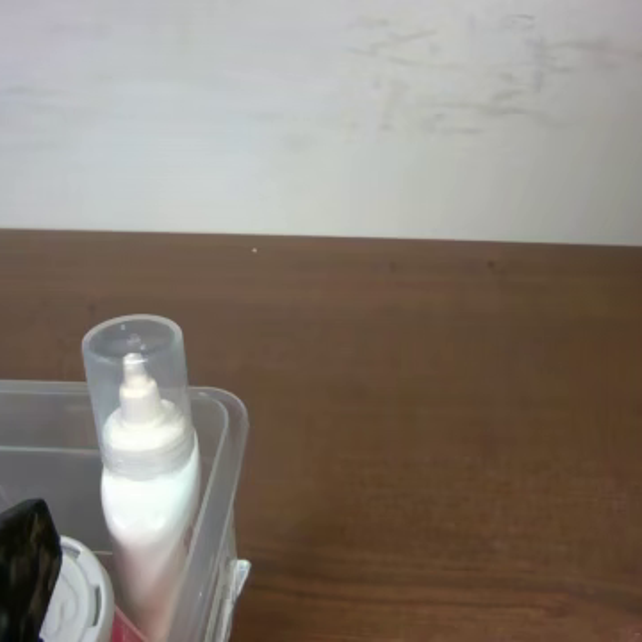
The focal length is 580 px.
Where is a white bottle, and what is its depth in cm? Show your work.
Location: (152, 480)
Edges: (102, 497), (198, 497)
Apparent size = 198 − 102 = 96 px
True size ≈ 3.0 cm
Distance = focal length × true size ÷ apparent size = 580 × 3.0 ÷ 96 = 18.1 cm
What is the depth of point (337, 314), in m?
0.485
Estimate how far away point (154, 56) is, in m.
0.550
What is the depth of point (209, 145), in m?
0.589
